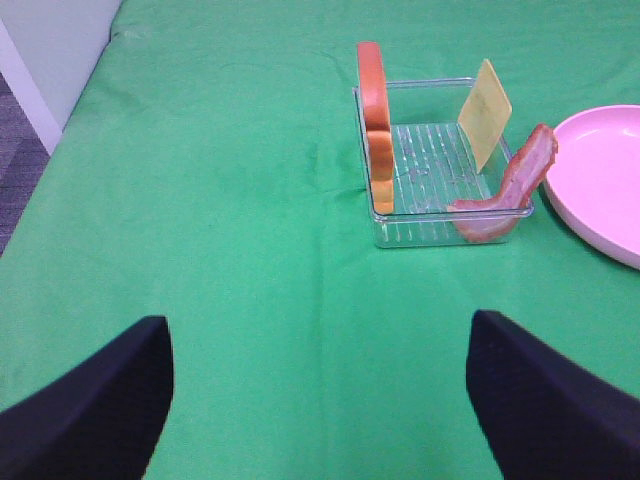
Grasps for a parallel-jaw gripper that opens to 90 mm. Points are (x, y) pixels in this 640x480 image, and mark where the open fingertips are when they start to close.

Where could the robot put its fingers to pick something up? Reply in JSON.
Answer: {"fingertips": [[455, 146], [561, 165]]}

